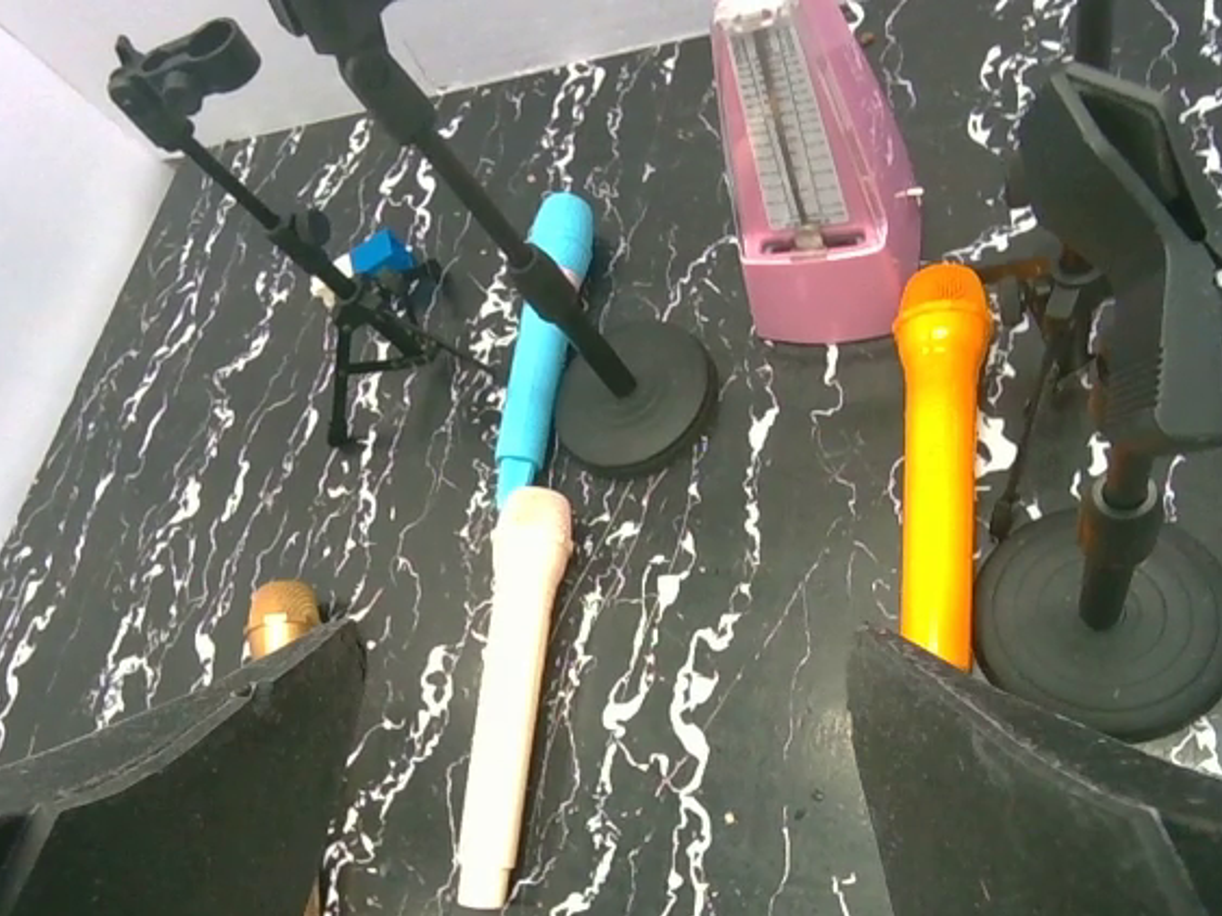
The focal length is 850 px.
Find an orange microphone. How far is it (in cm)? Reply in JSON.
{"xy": [943, 326], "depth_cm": 43.2}
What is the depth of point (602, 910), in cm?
43.7
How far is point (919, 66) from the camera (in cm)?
55.8
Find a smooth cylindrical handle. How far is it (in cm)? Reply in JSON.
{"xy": [532, 541], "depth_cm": 49.3}
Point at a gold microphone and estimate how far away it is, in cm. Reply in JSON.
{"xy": [283, 606], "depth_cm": 55.8}
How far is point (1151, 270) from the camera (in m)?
0.164
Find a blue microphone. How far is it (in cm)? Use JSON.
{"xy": [561, 229], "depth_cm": 57.9}
